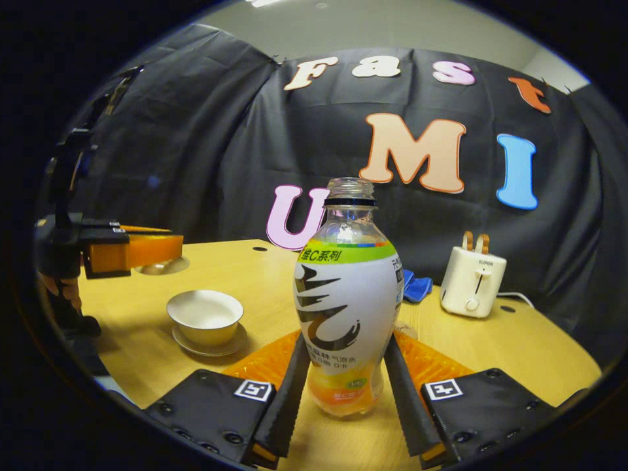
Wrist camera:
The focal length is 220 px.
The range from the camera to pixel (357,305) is 9.4 cm.
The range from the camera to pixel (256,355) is 9.9 cm.
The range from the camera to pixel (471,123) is 48.0 cm.
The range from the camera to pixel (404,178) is 62.0 cm.
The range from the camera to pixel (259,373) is 8.4 cm.
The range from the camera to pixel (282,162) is 90.4 cm.
